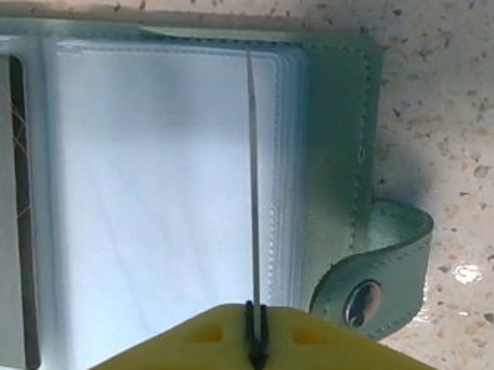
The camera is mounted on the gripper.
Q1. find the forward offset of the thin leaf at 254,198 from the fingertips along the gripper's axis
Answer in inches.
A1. 2.2 inches in the pointing direction.

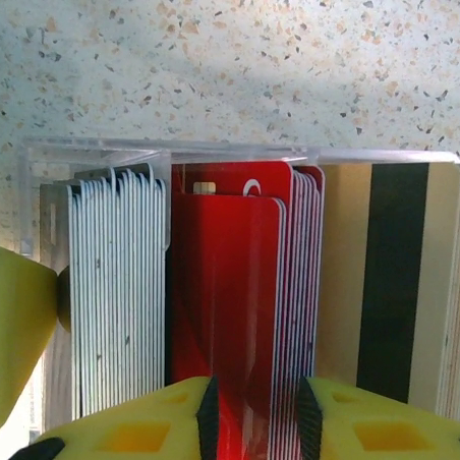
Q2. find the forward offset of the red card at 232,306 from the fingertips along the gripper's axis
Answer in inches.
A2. 0.4 inches in the pointing direction.

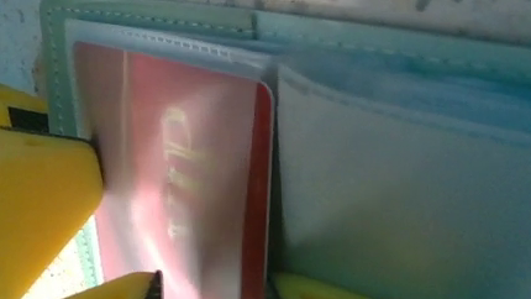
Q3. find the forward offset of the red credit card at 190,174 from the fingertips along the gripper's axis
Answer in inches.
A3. 0.4 inches in the pointing direction.

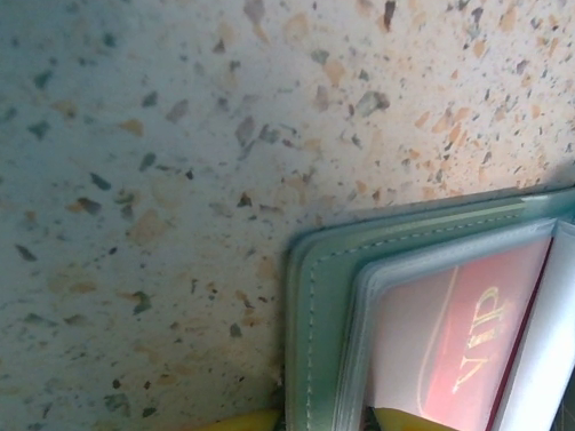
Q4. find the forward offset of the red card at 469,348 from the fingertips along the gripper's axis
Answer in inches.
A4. 0.7 inches in the pointing direction.

